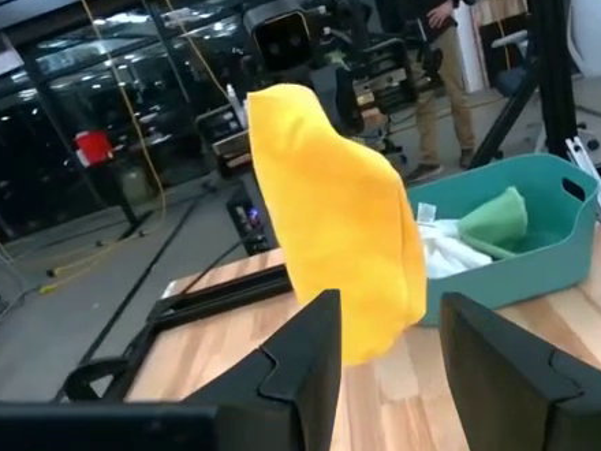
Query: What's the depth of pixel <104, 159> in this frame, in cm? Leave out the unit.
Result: 432.6
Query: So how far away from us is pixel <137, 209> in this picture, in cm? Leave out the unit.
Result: 495.9
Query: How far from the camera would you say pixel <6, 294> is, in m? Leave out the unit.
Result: 4.127
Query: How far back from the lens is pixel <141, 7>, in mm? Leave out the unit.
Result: 4332
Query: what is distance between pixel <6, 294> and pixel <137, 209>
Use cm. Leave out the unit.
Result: 138.8
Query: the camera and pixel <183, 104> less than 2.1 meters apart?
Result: no
